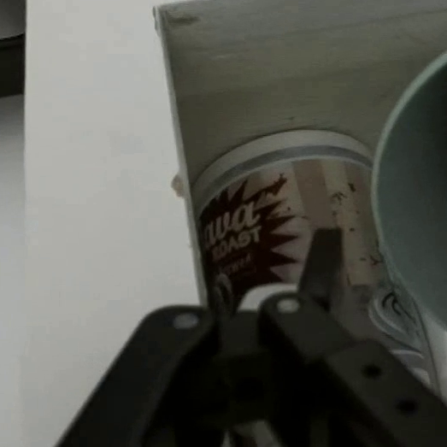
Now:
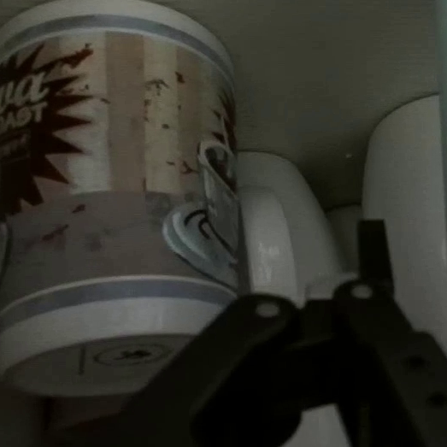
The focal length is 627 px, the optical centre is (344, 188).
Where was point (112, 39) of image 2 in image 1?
[297, 167]
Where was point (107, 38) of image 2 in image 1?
[294, 166]
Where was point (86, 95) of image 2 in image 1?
[290, 215]
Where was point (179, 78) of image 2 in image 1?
[351, 187]
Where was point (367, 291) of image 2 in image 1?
on the gripper
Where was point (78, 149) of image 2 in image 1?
[293, 260]
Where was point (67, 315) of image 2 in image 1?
hidden
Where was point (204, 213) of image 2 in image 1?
[393, 295]
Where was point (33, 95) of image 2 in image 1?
[248, 221]
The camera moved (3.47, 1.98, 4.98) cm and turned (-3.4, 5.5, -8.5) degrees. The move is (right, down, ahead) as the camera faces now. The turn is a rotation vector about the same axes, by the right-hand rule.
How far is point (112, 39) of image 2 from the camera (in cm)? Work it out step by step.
Same point in image 1: (297, 167)
Lens distortion: small
Without the rotation = (297, 167) rotated by (3.4, -5.5, 8.5) degrees = (242, 118)
Disparity in x = 242 - 112 = 130 px
Pixels from centre = 242 - 344 = -102 px
Depth = (focal length * move right - pixels from centre * move ahead) / disparity = (627 * 3.47 - (-102) * 4.98) / 130 = (2175.69 - (-507.96)) / 130 = 2683.65 / 130 = 20.6 cm
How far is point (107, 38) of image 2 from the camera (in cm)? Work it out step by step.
Same point in image 1: (294, 166)
Lens distortion: small
Without the rotation = (294, 166) rotated by (3.4, -5.5, 8.5) degrees = (239, 116)
Disparity in x = 239 - 107 = 132 px
Pixels from centre = 239 - 344 = -105 px
Depth = (focal length * move right - pixels from centre * move ahead) / disparity = (627 * 3.47 - (-105) * 4.98) / 132 = (2175.69 - (-522.9)) / 132 = 2698.59 / 132 = 20.4 cm
